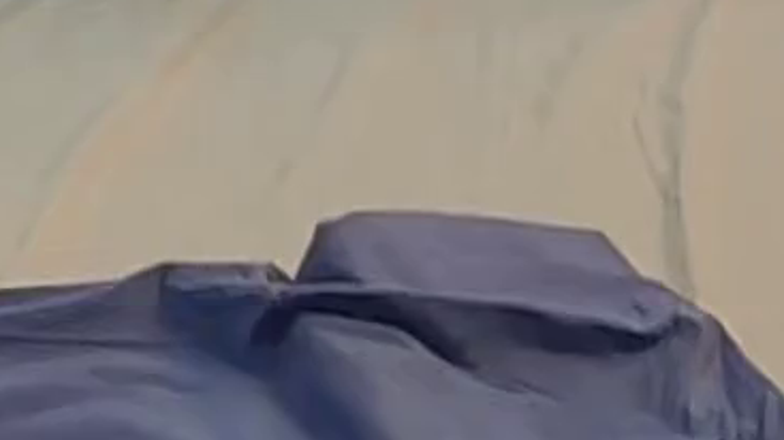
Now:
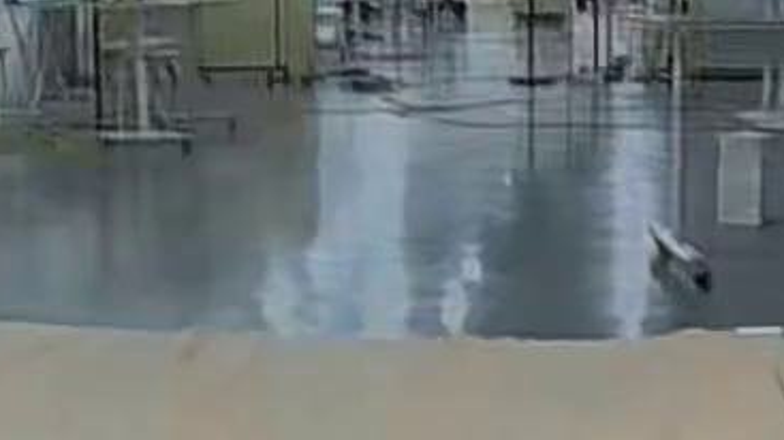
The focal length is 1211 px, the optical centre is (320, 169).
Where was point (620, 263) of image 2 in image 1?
out of view
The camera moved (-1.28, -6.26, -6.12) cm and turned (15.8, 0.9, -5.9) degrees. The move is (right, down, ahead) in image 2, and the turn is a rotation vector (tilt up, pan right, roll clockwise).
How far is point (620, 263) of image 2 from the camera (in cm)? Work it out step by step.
Same point in image 1: out of view, so can't triangulate
Estimated depth: about 355.7 cm
